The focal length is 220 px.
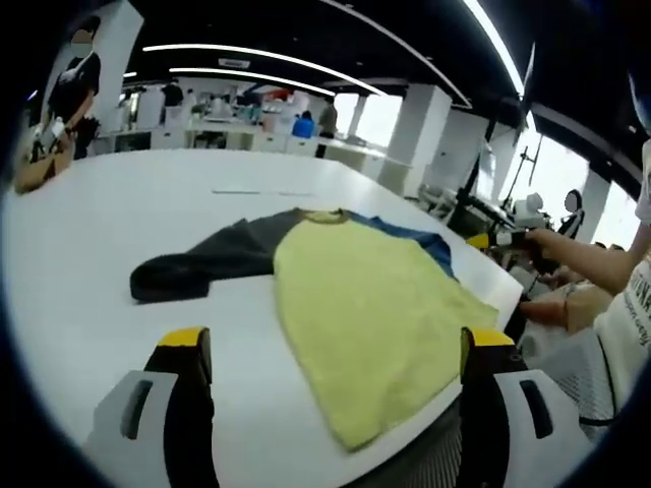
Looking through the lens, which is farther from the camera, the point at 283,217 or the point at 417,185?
the point at 417,185

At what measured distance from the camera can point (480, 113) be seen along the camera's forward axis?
353.2cm

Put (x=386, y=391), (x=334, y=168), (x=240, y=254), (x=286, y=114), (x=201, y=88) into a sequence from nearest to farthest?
(x=386, y=391)
(x=240, y=254)
(x=334, y=168)
(x=286, y=114)
(x=201, y=88)

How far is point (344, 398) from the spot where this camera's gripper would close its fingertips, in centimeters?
10.1

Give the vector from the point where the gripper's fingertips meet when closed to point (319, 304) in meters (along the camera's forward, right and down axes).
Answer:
(0.134, -0.015, 0.030)

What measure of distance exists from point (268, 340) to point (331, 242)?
0.231 m

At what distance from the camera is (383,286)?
324 mm

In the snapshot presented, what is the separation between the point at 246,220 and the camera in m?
0.373

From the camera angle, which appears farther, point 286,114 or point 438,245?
point 286,114

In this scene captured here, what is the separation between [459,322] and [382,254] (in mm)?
194

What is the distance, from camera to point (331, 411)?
5.70 inches

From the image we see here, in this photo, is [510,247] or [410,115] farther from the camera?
[410,115]

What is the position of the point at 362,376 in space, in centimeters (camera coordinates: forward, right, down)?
(18.3, 2.8, 13.7)

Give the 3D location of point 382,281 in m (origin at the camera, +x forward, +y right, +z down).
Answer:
(0.335, 0.078, 0.067)

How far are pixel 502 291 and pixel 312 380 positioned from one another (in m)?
0.513

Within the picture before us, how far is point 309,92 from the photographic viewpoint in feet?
18.873

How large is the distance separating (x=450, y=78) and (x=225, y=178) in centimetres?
459.5

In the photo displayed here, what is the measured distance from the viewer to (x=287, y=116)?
2.237 metres

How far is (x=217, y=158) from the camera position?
28.93 inches

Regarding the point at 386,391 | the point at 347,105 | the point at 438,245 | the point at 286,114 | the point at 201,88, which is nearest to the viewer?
the point at 386,391

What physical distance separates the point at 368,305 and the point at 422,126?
179.89 inches

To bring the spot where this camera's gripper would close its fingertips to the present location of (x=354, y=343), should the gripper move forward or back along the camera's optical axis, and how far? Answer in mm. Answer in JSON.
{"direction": "forward", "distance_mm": 96}

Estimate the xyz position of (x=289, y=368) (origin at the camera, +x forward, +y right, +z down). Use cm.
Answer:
(17.5, -4.2, 12.2)

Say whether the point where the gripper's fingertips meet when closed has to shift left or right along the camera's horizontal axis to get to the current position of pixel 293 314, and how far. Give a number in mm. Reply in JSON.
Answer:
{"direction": "left", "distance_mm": 44}

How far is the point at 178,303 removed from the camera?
7.48 inches

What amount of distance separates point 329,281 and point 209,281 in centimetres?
16.4

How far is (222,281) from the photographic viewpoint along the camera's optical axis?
24.5 centimetres
